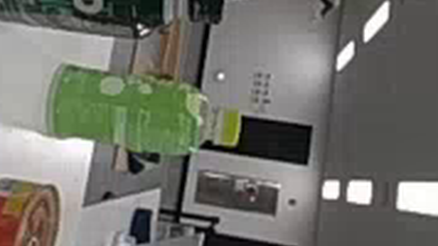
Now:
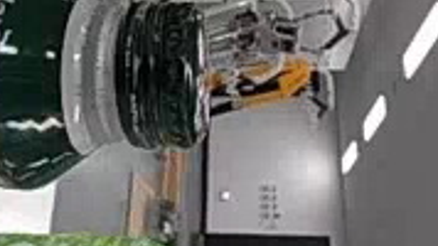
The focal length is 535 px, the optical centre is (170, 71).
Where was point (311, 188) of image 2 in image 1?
[303, 79]
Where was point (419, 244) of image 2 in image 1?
[392, 143]
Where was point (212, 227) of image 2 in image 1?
hidden
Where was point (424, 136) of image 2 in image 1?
[419, 45]
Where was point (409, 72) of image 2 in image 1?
out of view
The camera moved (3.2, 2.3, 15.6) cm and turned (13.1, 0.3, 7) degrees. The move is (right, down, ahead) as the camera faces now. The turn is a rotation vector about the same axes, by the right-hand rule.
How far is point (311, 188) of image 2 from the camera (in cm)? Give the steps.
In image 1: (303, 79)
Lens distortion: small
With the camera's turn undone = (303, 79) rotated by (-13.1, -0.3, -7) degrees = (311, 187)
Shift in y = 187 − 188 = -1 px, too small to triangulate
Depth by eye ≈ 802.7 cm
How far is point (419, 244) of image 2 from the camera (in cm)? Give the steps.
In image 1: (392, 143)
Lens distortion: small
With the camera's turn undone = (392, 143) rotated by (-13.1, -0.3, -7) degrees = (416, 243)
Shift in x = 416 − 419 = -3 px, too small to triangulate
Depth by eye ≈ 515.3 cm
